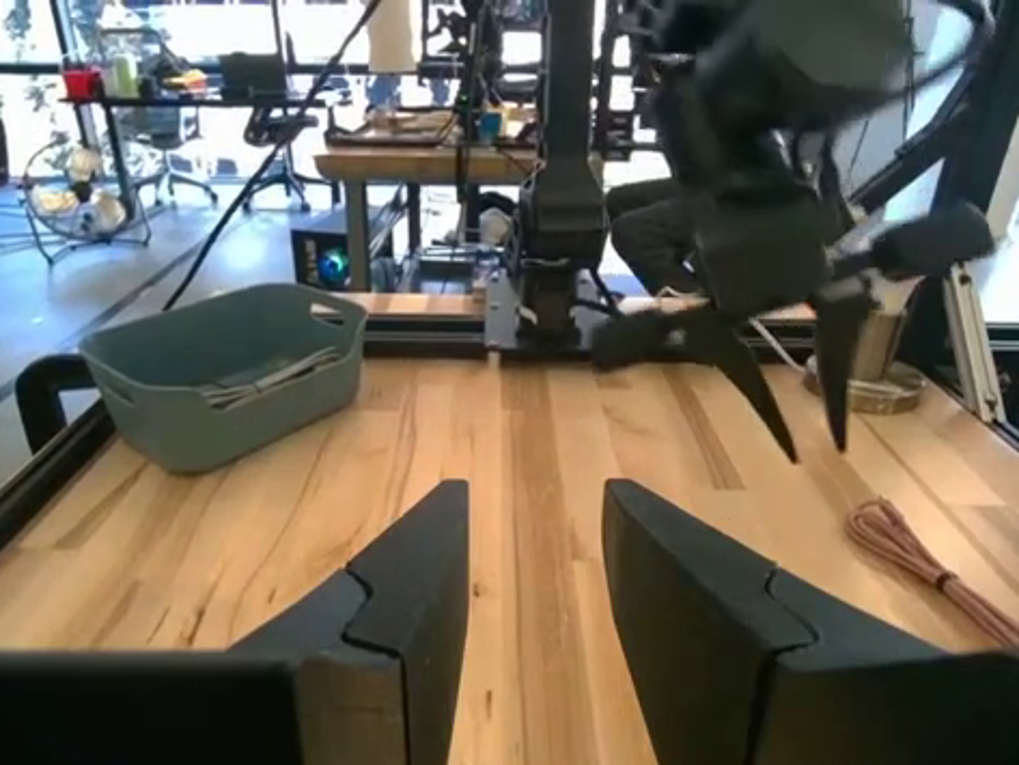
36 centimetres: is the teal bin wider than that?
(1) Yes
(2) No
2
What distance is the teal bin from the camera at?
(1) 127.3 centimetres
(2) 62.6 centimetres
2
